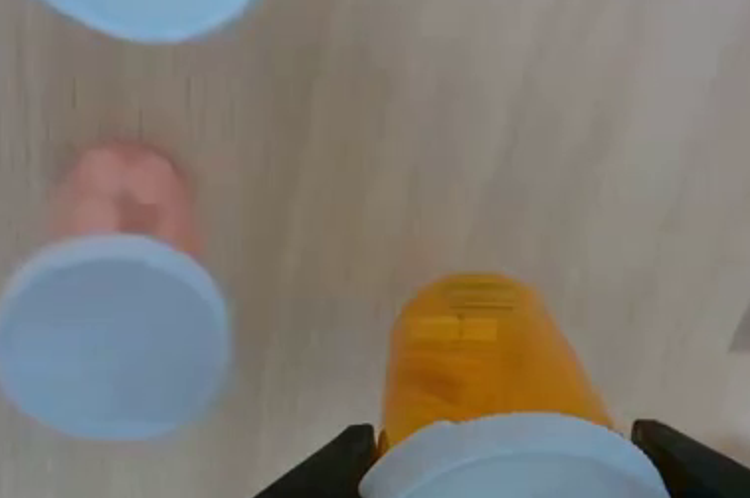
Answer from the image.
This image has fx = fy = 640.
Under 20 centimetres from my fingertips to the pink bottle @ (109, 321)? Yep
